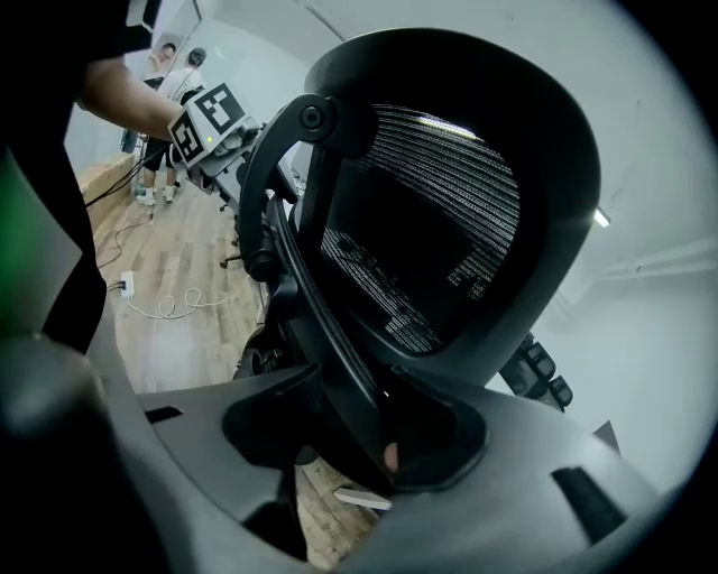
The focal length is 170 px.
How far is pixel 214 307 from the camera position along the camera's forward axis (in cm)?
100.1

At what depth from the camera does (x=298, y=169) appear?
180.7cm

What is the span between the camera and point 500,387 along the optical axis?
35.86 inches

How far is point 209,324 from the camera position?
2.945 feet

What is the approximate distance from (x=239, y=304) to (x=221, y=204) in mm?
1788

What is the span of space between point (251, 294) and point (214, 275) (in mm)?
368

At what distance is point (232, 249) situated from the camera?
1.474 metres

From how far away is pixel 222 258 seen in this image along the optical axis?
1324 mm

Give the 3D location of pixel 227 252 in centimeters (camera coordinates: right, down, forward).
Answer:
(-131.6, -32.3, 139.9)

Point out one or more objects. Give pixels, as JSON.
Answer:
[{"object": "frame bar", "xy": [337, 346]}]

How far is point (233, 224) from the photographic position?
1735 mm

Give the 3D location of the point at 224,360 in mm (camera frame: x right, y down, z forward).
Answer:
(-834, 461, 825)

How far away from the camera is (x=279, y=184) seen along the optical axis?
23.2 cm
